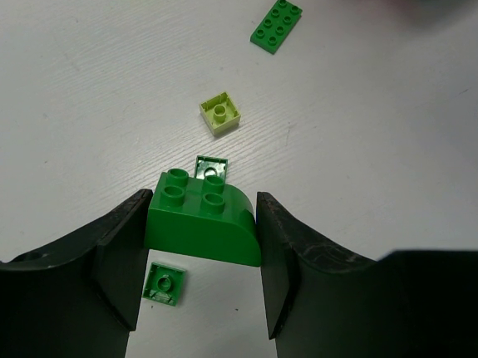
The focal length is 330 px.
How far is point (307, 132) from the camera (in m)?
0.35
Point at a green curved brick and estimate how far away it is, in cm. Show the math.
Position in the image: (201, 218)
Opposite edges: (150, 206), (255, 224)
Apparent size = sqrt((255 - 150)^2 + (224 - 206)^2) = 107 px
Physical size ≈ 4.3 cm
Distance = focal length * physical size / apparent size = 330 * 4.3 / 107 = 13.3 cm
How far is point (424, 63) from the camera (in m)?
0.37
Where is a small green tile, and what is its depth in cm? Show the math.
Position in the image: (269, 34)
Opposite edges: (265, 17), (288, 33)
Apparent size = sqrt((288 - 265)^2 + (33 - 17)^2) = 28 px
Physical size ≈ 3.2 cm
Distance = focal length * physical size / apparent size = 330 * 3.2 / 28 = 37.7 cm
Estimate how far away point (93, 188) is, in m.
0.34
